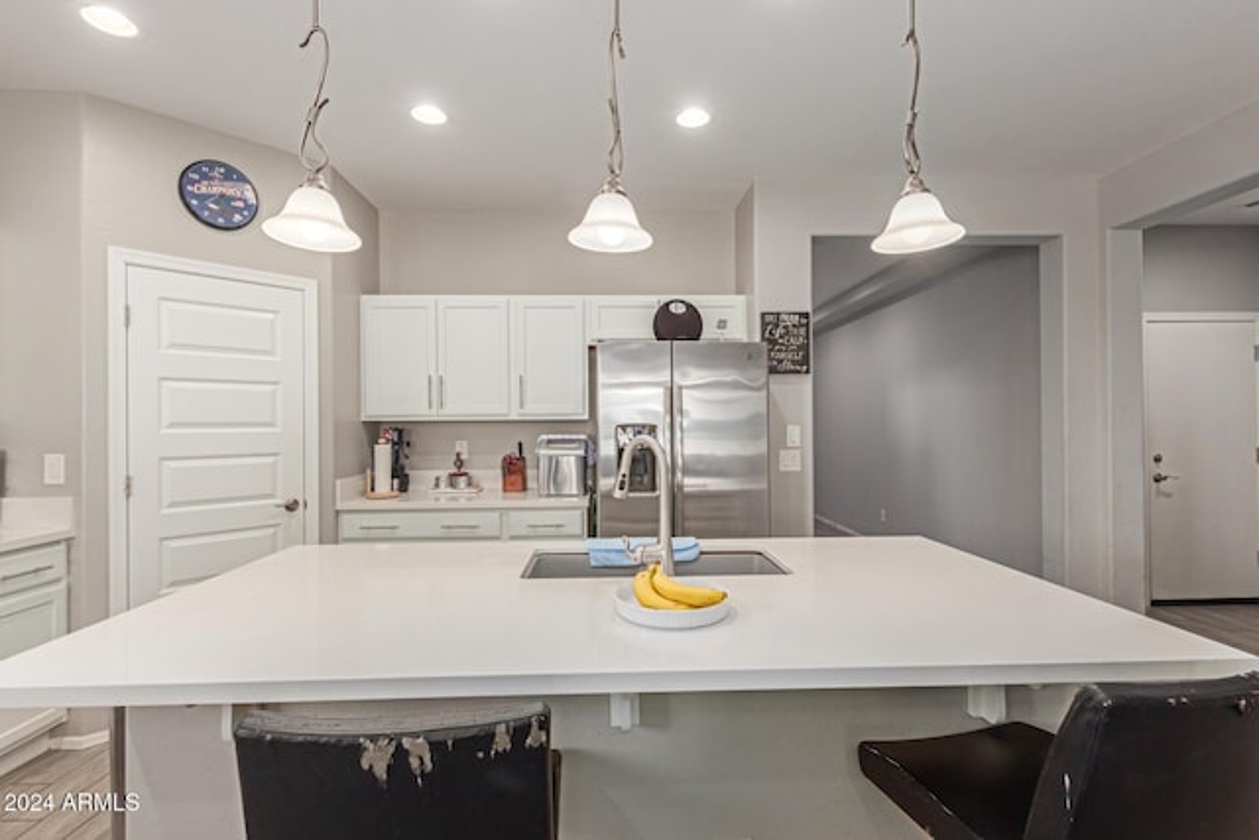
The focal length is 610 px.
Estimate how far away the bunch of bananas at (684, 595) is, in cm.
129.2
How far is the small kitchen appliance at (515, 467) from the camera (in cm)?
377.7
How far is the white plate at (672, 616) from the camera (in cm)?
125.6
